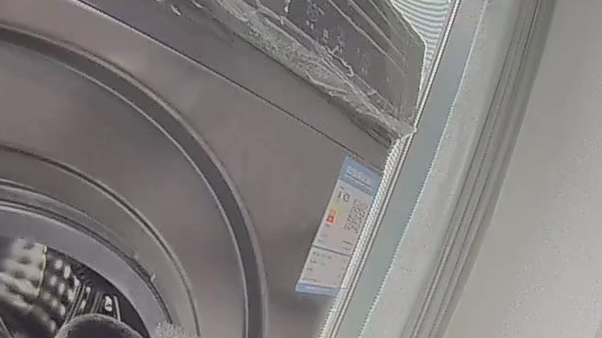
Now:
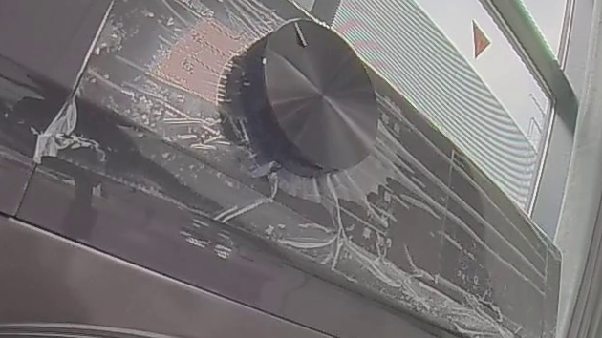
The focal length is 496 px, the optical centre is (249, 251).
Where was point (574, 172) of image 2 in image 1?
[484, 24]
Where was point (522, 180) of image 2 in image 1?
[431, 27]
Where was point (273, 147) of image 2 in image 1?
out of view
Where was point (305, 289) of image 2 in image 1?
[156, 7]
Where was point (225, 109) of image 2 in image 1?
out of view
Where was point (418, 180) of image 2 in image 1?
out of view
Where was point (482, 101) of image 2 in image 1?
out of view
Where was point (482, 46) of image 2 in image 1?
out of view
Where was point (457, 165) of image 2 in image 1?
out of view
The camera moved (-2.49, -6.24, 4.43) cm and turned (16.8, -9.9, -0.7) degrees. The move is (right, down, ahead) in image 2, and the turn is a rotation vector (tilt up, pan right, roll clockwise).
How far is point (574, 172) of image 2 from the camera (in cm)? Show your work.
Same point in image 1: (484, 24)
Lens distortion: too large to triangulate
Estimated depth ≈ 180.6 cm
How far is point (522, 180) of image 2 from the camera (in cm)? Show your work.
Same point in image 1: (431, 27)
Lens distortion: too large to triangulate
Estimated depth ≈ 190.4 cm
